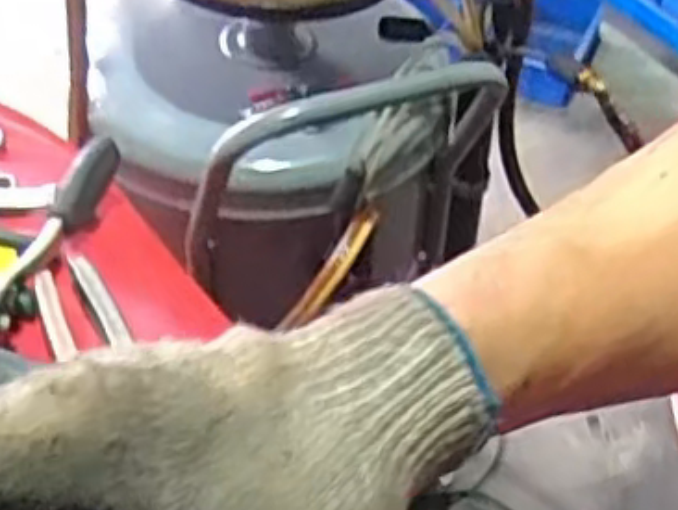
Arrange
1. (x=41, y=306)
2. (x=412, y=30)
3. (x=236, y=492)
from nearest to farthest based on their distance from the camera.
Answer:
(x=236, y=492)
(x=41, y=306)
(x=412, y=30)

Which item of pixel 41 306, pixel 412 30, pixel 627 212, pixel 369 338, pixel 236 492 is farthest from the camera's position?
pixel 412 30

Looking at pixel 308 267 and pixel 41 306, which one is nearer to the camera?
pixel 41 306

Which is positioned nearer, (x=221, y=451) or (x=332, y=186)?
(x=221, y=451)

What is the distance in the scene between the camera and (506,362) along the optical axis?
0.303 metres

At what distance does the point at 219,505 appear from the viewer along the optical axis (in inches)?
10.05

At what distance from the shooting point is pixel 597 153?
2434 millimetres

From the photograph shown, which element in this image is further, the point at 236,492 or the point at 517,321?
the point at 517,321

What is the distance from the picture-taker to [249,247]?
104.6 cm

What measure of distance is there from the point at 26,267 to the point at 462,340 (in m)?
0.331

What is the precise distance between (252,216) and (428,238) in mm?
239

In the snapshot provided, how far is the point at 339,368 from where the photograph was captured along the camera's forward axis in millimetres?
289

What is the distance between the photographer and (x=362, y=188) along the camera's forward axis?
99.9cm

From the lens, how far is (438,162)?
3.570ft

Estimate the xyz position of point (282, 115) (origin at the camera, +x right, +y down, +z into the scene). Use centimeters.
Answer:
(-4.2, -10.5, 85.6)

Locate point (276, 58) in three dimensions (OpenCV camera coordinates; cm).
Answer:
(-6.1, -19.3, 111.5)

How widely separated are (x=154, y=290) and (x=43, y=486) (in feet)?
1.264

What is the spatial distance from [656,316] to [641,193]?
0.041m

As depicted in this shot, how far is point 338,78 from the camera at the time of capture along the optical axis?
104.8 cm

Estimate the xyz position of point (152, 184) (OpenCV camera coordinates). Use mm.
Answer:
(-161, -61, 987)

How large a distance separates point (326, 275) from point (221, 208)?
128 mm

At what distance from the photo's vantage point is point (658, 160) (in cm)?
34.8
